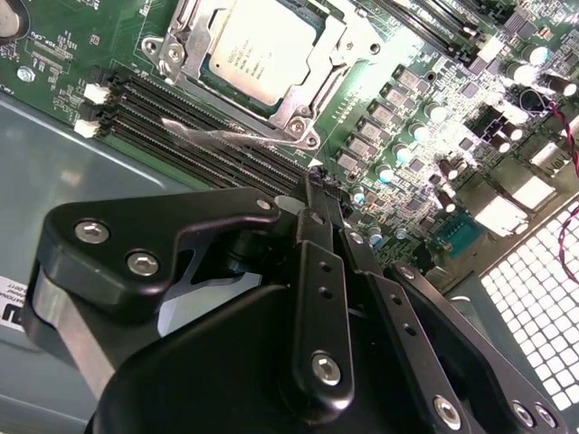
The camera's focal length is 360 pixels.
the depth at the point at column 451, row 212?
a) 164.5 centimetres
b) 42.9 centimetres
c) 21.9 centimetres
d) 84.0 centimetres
c
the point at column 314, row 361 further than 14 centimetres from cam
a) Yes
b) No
b
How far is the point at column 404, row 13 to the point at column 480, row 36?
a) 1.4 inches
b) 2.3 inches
a
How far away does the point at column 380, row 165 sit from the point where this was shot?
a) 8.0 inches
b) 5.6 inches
a
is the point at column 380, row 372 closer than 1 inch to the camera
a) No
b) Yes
a
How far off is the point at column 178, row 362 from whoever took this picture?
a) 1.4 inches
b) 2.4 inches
b
